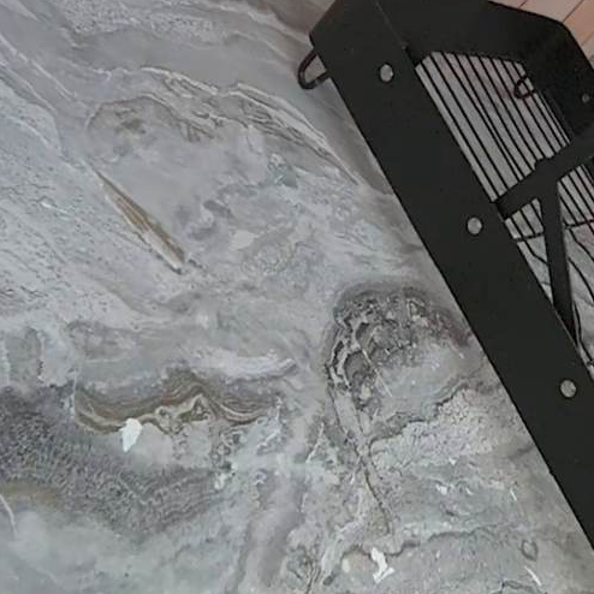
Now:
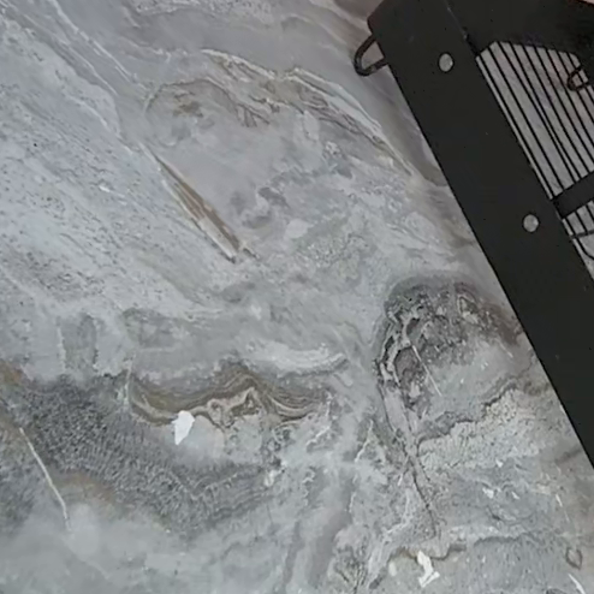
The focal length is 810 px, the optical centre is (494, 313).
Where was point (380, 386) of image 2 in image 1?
[330, 389]
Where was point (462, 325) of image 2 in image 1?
[412, 328]
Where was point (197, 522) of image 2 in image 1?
[147, 526]
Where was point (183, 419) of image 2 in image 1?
[131, 426]
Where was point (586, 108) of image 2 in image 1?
[532, 115]
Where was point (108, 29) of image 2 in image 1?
[47, 50]
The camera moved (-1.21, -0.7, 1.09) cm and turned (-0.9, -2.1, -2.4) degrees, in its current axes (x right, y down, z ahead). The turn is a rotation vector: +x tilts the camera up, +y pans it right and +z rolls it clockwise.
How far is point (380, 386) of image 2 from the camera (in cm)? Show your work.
Same point in image 1: (330, 389)
Lens distortion: small
Without the rotation = (330, 389) rotated by (0.9, 2.1, 2.4) degrees = (358, 369)
Shift in x = 358 - 380 = -22 px
Pixels from centre = 358 - 494 = -136 px
Depth = (focal length * move right - pixels from centre * move ahead) / shift = (810 * (-1.21) - (-136) * 1.09) / (-22) = (-980.1 - (-148.24)) / (-22) = -831.86 / (-22) = 37.8 cm
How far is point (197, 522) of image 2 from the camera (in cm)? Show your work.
Same point in image 1: (147, 526)
Lens distortion: small, but non-square pixels can throw off triangulation
Estimated depth ~ 28.2 cm
